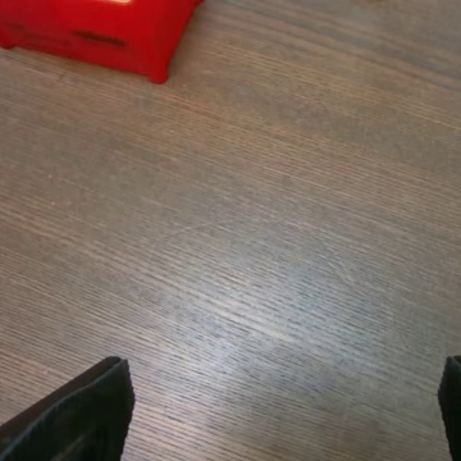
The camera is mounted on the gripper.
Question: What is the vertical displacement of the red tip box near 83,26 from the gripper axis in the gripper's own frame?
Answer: Up 65 mm.

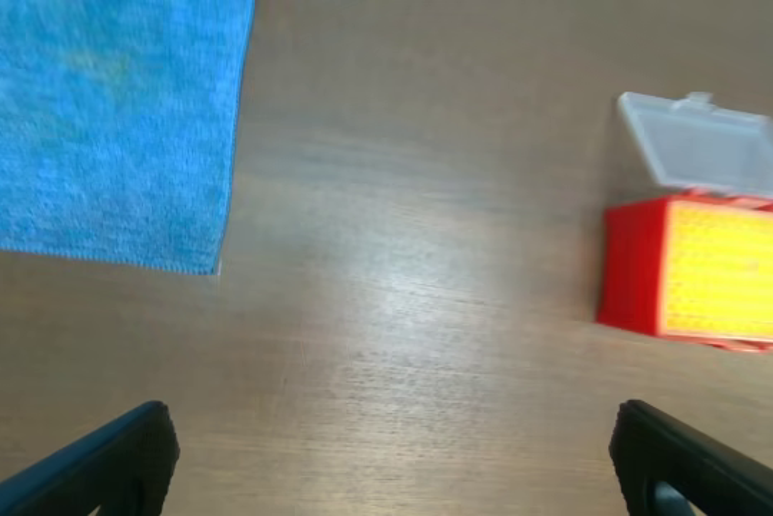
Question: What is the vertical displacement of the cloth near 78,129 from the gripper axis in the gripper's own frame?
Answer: Up 22 mm.

